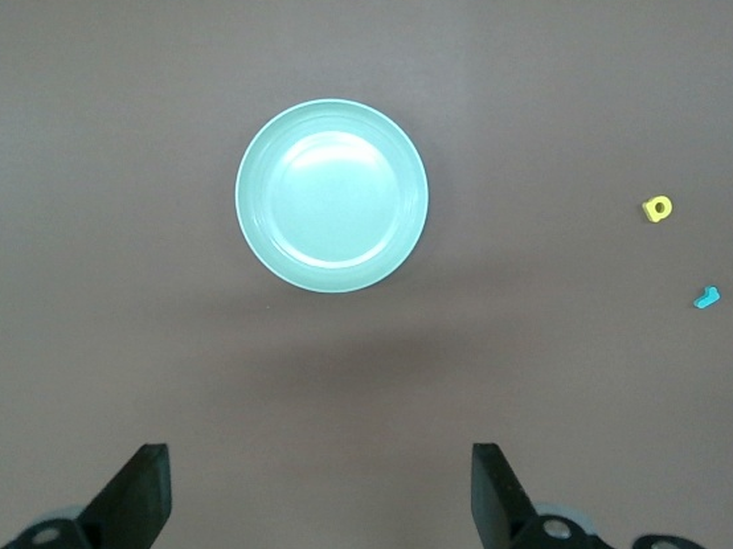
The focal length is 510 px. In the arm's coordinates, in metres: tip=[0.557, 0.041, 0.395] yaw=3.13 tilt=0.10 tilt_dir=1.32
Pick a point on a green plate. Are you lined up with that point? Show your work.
Green plate: at (331, 181)
Where the gripper would land: (354, 249)
Gap right in the image ≈ -0.022 m
Gap up in the image ≈ 0.073 m
Image right, in the arm's axes = (cos(yaw), sin(yaw)) = (cos(3.13), sin(3.13)) = (-1.000, 0.012)
Image up, in the arm's axes = (-sin(yaw), cos(yaw)) = (-0.012, -1.000)
Move = gap right · image right + gap up · image up = -0.022 · (-1.000, 0.012) + 0.073 · (-0.012, -1.000) = (0.021, -0.073) m
Target = tip + move = (0.557, 0.041) + (0.021, -0.073) = (0.578, -0.032) m
Length of the move = √(0.021² + (-0.073)²) = 0.076 m
Lined up (within 0.02 m)? 0.076 ≥ 0.02, so no
